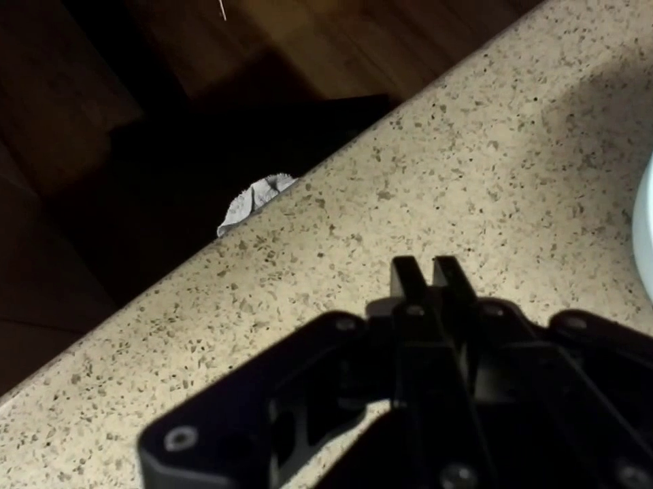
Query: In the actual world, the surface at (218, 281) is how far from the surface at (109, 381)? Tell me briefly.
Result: Close to 3.3 inches.
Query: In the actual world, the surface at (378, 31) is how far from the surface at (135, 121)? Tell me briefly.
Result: Close to 26.2 inches.
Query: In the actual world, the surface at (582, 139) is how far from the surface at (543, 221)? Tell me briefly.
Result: Close to 2.6 inches.
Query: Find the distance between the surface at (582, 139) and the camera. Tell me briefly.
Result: I'd say 13.0 inches.
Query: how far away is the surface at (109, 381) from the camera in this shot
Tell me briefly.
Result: 11.6 inches from the camera.
